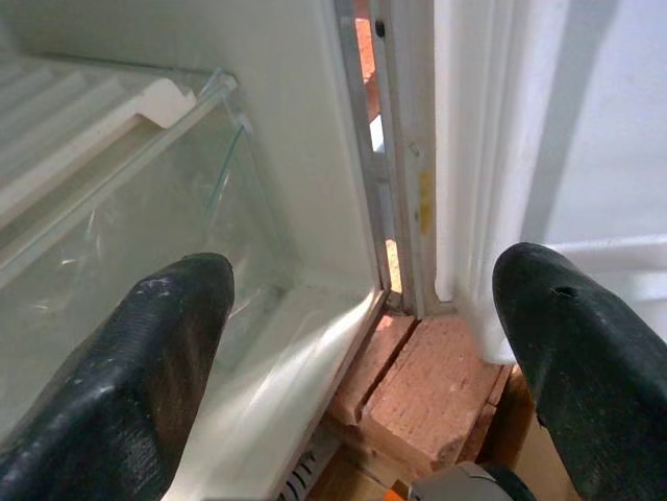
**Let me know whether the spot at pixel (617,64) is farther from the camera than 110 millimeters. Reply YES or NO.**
YES

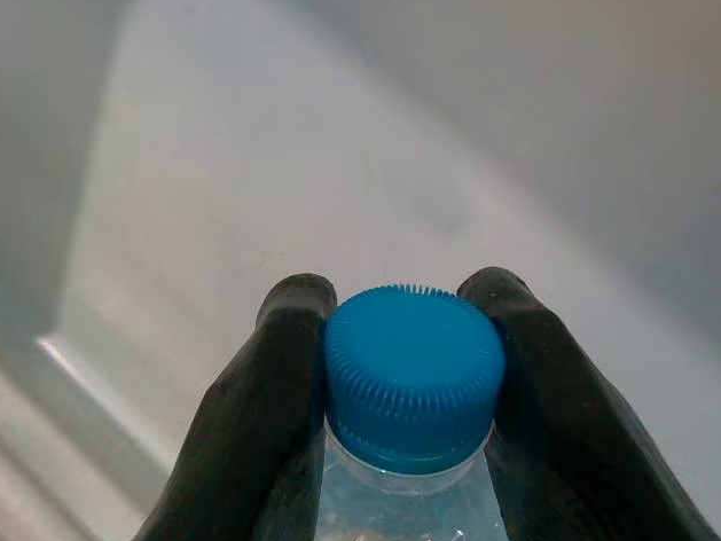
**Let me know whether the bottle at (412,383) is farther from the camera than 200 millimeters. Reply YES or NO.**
NO

